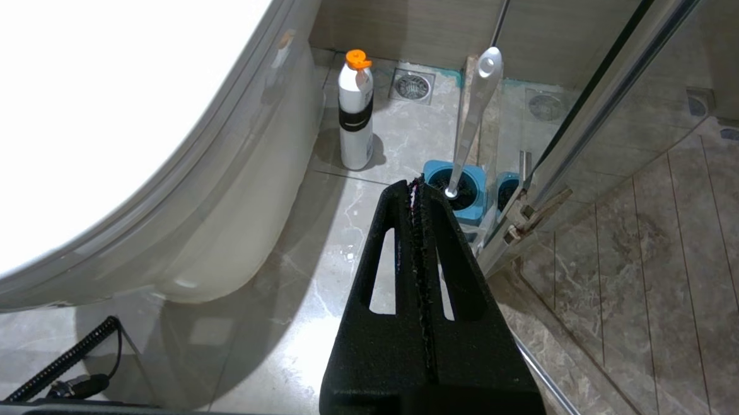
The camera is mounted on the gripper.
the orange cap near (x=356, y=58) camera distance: 61.5 centimetres
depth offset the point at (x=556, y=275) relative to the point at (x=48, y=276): 40.0 centimetres
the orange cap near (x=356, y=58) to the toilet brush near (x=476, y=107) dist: 24.2 centimetres
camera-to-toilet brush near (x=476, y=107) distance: 45.2 centimetres
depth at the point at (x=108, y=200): 30.6 centimetres
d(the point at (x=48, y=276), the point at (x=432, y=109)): 77.7 centimetres
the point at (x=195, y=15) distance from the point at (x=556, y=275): 66.6 centimetres
